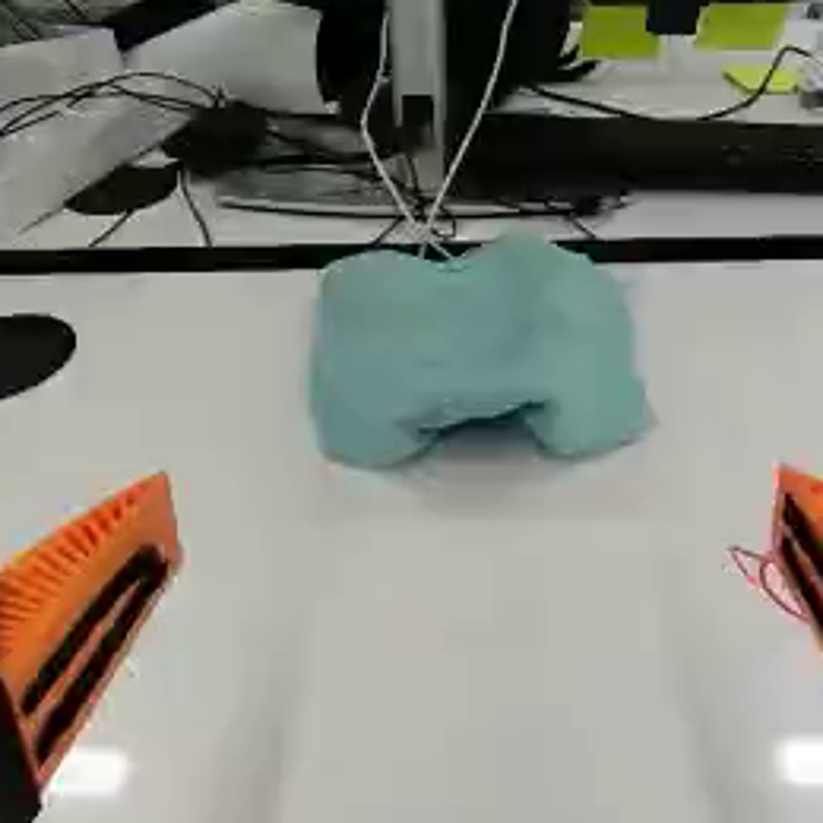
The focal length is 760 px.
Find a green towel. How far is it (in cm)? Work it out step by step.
Pixel: (511, 330)
Endpoints: (315, 359), (630, 340)
Apparent span = √((630 - 315)² + (359 - 340)²) = 316 px
True span ≈ 18.4 cm
Distance = focal length · true span / apparent span = 760 · 18.4 / 316 = 44.3 cm
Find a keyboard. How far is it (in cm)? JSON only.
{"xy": [523, 153], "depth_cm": 62.3}
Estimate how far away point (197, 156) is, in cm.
63.8
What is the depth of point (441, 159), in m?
0.603
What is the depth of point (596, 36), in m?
0.680
